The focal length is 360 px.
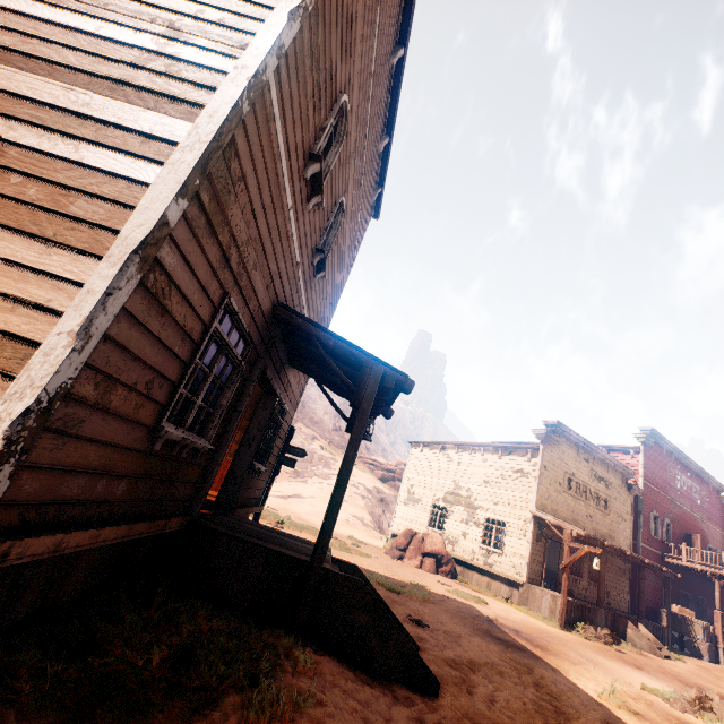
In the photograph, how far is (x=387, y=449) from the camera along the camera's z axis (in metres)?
70.8

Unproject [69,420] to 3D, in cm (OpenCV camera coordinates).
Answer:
(-184, 37, 227)

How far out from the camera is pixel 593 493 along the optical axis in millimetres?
20469

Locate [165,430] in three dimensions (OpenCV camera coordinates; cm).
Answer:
(-182, 64, 336)

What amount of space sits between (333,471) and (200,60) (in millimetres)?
40403

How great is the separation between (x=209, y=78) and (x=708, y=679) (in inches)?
889

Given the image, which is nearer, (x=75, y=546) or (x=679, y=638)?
(x=75, y=546)

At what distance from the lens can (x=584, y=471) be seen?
66.7 ft

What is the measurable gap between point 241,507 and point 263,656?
173 inches

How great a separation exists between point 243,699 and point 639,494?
29.3 metres

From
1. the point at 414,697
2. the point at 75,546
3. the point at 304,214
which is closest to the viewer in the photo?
the point at 75,546

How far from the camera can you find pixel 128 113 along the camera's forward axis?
9.05 feet

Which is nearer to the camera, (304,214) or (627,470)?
(304,214)

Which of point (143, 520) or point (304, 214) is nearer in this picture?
point (143, 520)

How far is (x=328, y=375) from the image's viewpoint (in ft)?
23.9

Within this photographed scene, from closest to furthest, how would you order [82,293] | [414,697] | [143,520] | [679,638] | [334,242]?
[82,293]
[143,520]
[414,697]
[334,242]
[679,638]

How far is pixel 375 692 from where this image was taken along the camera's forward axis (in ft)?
12.7

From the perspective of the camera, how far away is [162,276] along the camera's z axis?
2.72 metres

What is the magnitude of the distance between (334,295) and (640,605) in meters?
21.7

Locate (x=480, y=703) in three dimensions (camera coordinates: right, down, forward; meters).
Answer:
(1.53, 4.42, 4.69)

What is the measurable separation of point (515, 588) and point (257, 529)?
635 inches

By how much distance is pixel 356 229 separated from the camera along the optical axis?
10.6m

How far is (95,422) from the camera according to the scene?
2.51 meters
